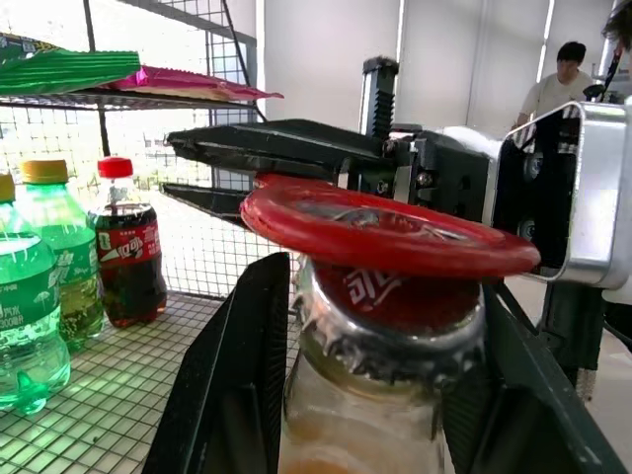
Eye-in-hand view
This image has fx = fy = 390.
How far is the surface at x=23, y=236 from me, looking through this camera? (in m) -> approx. 0.247 meters
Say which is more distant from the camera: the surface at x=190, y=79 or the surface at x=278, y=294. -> the surface at x=190, y=79
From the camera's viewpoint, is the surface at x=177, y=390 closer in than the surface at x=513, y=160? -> yes
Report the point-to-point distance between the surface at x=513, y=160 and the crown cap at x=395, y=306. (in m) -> approx. 0.076 meters
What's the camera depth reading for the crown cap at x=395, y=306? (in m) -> approx. 0.064 meters
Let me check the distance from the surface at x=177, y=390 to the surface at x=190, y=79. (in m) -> approx. 0.189 meters
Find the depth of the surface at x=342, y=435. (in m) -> approx. 0.079 meters
